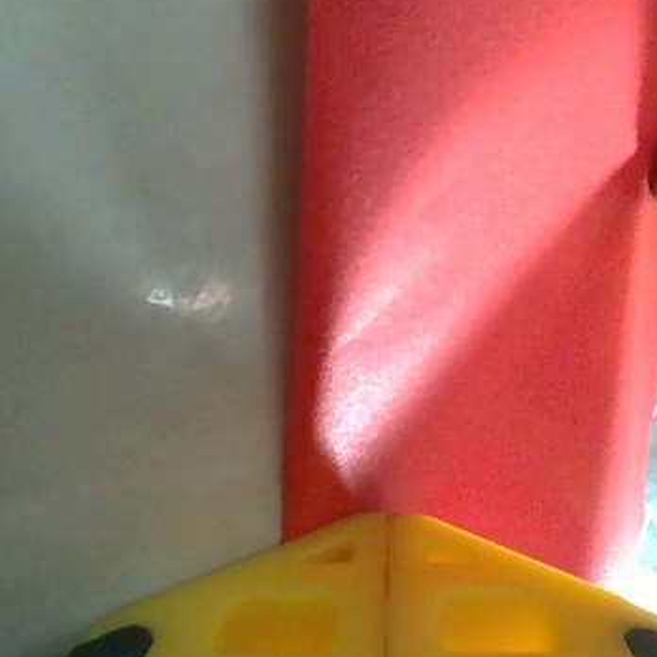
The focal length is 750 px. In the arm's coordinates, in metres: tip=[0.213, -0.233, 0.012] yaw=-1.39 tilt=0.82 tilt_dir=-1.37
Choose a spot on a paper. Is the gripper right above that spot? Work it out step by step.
Paper: pixel (489, 199)
Spot straight below the gripper: (377, 544)
Gap right in the picture ≈ 0.016 m
Gap up in the picture ≈ 0.043 m
Picture right, in the arm's axes = (cos(yaw), sin(yaw)) = (cos(-1.39), sin(-1.39)) = (0.180, -0.984)
Picture up, in the arm's axes = (-sin(yaw), cos(yaw)) = (0.984, 0.180)
Move = gap right × picture right + gap up × picture up = 0.016 × (0.180, -0.984) + 0.043 × (0.984, 0.180) = (0.045, -0.008) m
New position = tip + move = (0.213, -0.233) + (0.045, -0.008) = (0.258, -0.241) m
Distance to move = √(0.045² + (-0.008)²) = 0.046 m
Lined up (within 0.02 m)? 0.046 ≥ 0.02, so no
